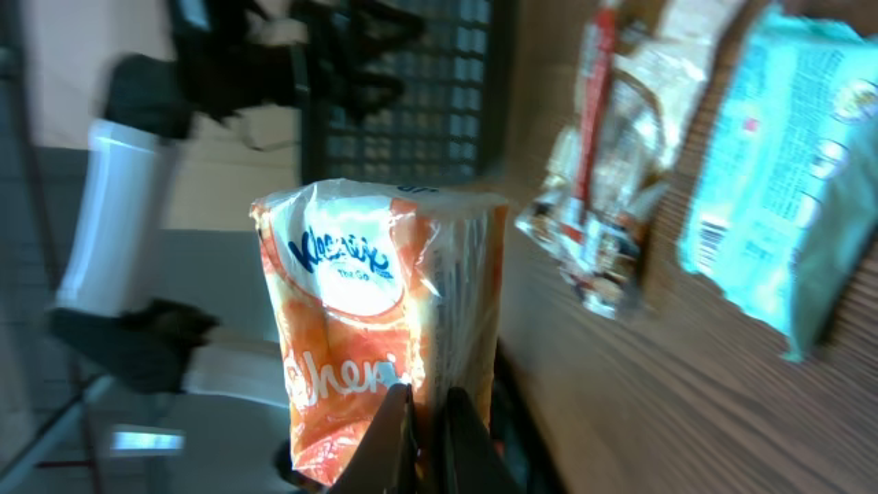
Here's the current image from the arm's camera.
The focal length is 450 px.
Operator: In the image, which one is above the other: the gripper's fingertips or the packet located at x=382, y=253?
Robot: the packet located at x=382, y=253
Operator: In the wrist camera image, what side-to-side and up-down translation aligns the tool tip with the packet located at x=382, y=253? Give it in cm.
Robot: left: 1.1, up: 3.2
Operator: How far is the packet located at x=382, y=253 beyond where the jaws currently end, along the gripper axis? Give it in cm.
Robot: 1.0
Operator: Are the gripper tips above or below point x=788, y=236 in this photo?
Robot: below
